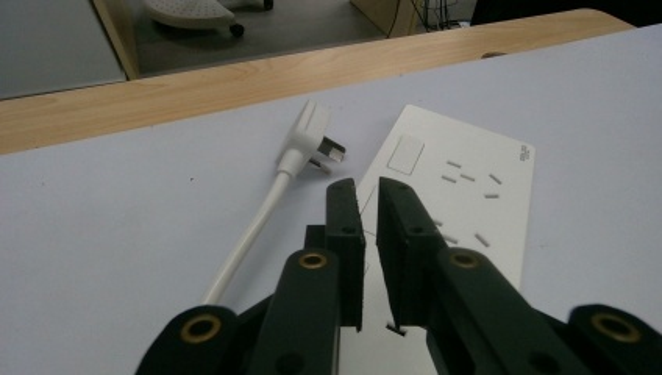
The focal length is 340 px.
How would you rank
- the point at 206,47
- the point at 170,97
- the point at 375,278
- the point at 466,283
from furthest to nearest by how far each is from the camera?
1. the point at 206,47
2. the point at 170,97
3. the point at 375,278
4. the point at 466,283

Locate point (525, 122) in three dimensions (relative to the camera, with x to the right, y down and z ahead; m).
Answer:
(0.150, -0.051, 0.261)

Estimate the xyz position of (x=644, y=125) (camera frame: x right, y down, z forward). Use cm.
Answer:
(24.8, -4.9, 26.7)

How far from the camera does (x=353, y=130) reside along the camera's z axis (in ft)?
0.799

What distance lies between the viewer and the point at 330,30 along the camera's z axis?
5.646ft

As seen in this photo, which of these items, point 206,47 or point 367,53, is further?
point 206,47

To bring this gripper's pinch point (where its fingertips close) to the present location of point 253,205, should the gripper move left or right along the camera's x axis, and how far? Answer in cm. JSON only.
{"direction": "left", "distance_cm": 5.4}

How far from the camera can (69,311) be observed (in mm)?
151

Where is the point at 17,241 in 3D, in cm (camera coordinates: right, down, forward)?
(-16.1, 2.7, 17.2)

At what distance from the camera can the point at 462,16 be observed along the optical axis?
1.650 m

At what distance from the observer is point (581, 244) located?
19.1 cm

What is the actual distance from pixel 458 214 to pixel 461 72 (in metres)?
0.185

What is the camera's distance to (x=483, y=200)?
0.176 meters

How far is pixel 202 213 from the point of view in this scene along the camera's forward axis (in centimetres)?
19.0

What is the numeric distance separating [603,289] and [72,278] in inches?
10.45

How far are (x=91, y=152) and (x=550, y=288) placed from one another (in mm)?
279

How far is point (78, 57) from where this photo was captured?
1.107 metres

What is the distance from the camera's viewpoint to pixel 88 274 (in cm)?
16.3

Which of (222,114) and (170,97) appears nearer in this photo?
(222,114)

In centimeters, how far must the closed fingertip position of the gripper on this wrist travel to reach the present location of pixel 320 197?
9.0

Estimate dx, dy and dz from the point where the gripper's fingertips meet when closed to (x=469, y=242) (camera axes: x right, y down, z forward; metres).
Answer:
(0.055, 0.018, 0.045)

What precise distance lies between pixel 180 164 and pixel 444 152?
0.529 feet

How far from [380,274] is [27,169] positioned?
21.8cm

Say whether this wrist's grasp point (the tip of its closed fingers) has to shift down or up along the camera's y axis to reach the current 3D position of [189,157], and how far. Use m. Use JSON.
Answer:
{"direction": "up", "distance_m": 0.027}

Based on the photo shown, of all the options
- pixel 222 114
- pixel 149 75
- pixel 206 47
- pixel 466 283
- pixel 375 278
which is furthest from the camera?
pixel 206 47

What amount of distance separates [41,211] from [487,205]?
240mm

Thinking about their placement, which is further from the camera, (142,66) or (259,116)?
(142,66)
